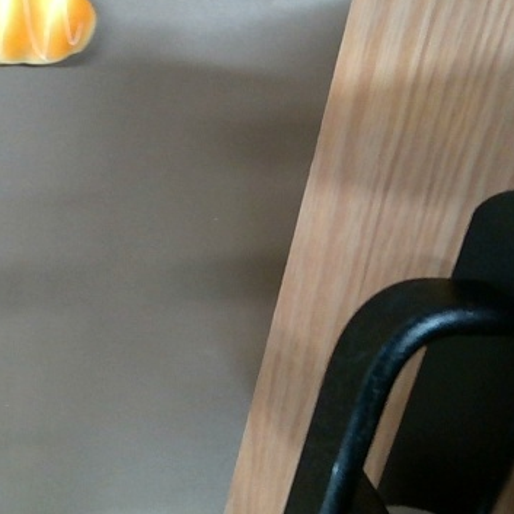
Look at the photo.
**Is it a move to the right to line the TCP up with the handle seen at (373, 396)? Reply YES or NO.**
YES

